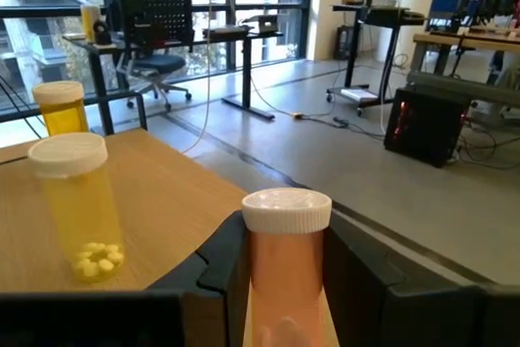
If this photo were flipped left-to-right, would the yellow medicine bottle at [68, 157] be to the right or left of the pink medicine bottle at [285, 212]?
Answer: right
Does moving the pink medicine bottle at [285, 212] a short way to the left in the image take it farther from the yellow medicine bottle at [68, 157]?
Answer: no
